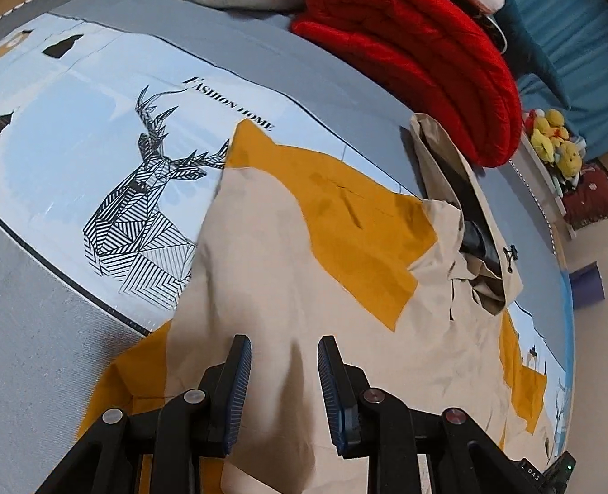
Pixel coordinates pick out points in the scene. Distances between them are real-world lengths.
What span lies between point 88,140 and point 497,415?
0.644 m

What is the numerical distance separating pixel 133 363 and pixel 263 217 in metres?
0.139

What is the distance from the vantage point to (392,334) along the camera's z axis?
0.239 m

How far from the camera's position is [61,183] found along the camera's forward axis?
0.551 ft

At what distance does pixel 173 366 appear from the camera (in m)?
0.159

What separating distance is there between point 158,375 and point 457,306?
0.339m

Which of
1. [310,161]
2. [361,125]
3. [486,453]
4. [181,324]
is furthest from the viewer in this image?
[361,125]

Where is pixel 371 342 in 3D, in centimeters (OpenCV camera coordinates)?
(5.9, 8.0, 22.4)

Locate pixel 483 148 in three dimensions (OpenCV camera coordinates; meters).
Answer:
(0.408, -0.230, 0.508)

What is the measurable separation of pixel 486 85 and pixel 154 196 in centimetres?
57.3

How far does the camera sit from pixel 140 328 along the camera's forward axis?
16.7cm

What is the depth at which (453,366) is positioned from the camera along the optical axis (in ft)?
0.900

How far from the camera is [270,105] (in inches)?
12.34

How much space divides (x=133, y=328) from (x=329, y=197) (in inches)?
8.13

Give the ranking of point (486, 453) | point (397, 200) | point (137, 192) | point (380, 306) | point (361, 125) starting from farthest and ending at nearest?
point (361, 125), point (397, 200), point (380, 306), point (137, 192), point (486, 453)

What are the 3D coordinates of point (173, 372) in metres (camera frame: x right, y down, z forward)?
(-0.087, 0.083, 0.157)

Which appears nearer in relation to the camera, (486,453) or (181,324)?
(486,453)

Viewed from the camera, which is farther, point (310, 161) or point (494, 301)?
point (494, 301)

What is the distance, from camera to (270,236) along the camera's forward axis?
20.0 centimetres

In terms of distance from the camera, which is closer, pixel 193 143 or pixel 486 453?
pixel 486 453

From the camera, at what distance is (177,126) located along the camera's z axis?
0.794ft

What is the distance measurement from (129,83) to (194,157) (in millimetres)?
144

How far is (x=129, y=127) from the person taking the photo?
0.216 meters
